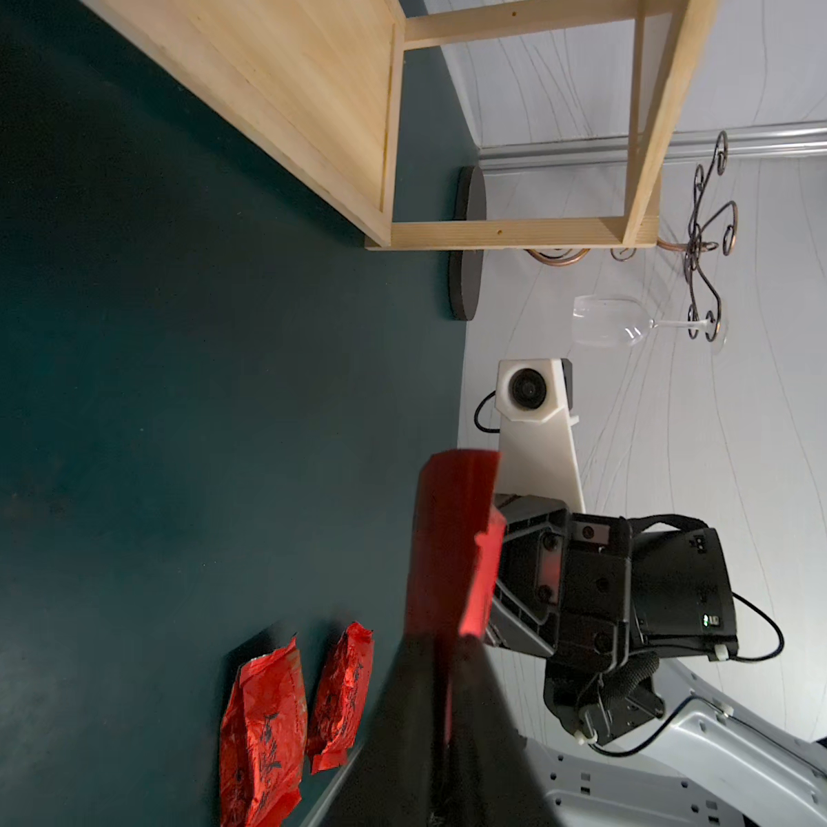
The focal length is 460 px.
1. Does the TCP fall short of the red bag at column 261, row 750 after 5 centimeters along its heading?
yes
2. How far away from the fingertips is the red sachet at column 344, row 713? Give it in centimeters. Digits only.
2.8
3. Which horizontal and vertical shift centers the end effector on the red bag at column 261, row 750? Give it in centimeters.
10.3 to the left; 19.5 down
